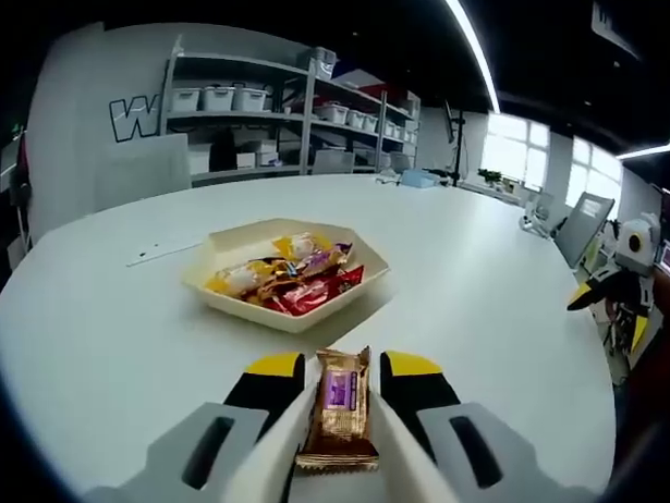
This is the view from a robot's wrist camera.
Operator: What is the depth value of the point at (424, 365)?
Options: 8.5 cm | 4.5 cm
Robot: 8.5 cm
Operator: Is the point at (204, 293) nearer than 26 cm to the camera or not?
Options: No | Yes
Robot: Yes
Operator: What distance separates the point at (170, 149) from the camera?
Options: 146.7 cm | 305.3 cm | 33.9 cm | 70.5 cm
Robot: 70.5 cm
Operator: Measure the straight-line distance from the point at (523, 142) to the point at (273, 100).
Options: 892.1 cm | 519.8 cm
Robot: 519.8 cm
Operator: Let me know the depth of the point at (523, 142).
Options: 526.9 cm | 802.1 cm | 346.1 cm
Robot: 346.1 cm
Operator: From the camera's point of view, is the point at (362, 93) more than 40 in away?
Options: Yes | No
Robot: Yes
